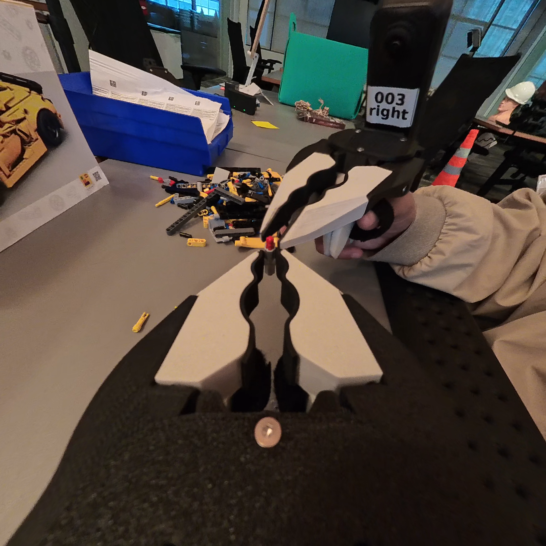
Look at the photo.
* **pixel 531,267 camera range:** 26.3 cm
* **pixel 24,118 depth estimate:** 25.5 cm
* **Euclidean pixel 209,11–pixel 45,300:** 719.5 cm
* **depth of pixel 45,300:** 21.6 cm
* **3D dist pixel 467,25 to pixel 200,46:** 529.0 cm
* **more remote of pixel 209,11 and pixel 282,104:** pixel 209,11
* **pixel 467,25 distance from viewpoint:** 439.1 cm
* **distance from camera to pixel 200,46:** 490.4 cm
